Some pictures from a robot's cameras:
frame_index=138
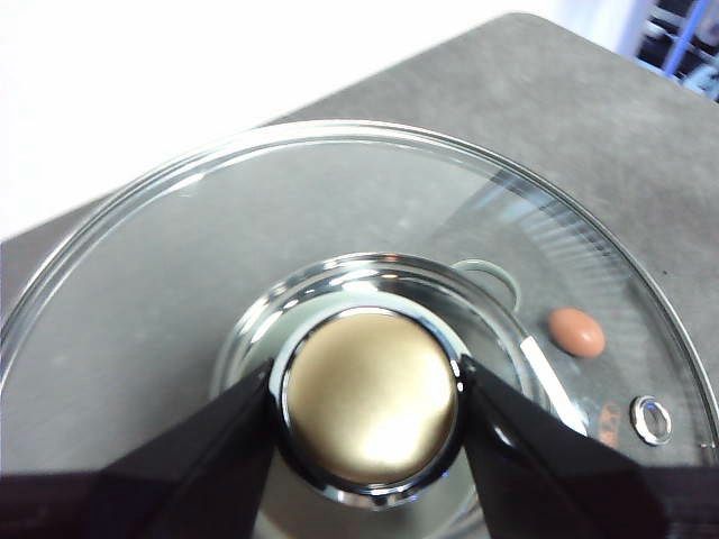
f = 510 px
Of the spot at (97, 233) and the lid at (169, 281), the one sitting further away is the lid at (169, 281).
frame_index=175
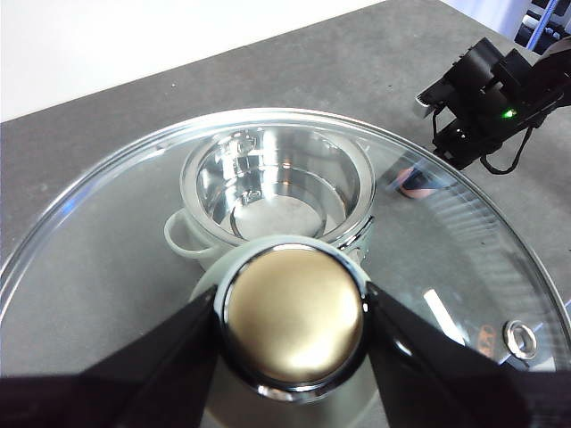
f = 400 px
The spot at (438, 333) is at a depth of 9 cm.
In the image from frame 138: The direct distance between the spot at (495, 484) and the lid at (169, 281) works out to 51 cm.
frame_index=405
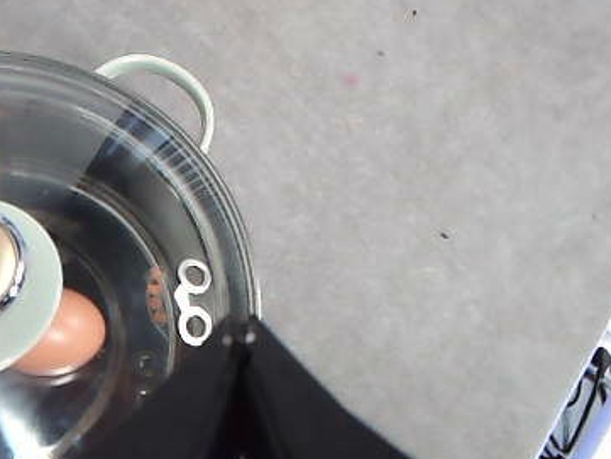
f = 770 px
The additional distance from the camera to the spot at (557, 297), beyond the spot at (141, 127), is 20 cm.
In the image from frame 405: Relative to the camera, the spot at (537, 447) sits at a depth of 52 cm.
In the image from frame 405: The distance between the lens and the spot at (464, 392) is 52 cm.
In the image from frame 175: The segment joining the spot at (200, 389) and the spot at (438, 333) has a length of 6 cm.
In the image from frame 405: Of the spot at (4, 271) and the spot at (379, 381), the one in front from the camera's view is the spot at (4, 271).
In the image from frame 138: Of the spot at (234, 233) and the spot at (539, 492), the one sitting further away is the spot at (234, 233).
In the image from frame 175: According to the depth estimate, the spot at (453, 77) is 49 cm from the camera.
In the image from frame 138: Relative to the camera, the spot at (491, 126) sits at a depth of 77 cm.
